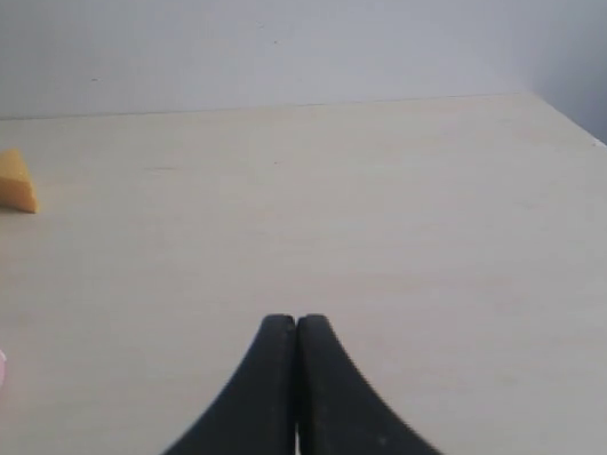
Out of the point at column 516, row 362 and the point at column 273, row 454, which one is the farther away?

the point at column 516, row 362

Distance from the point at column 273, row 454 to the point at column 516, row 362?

32.7 centimetres

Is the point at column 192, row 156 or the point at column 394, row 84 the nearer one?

the point at column 192, row 156

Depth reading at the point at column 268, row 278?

42.2 centimetres

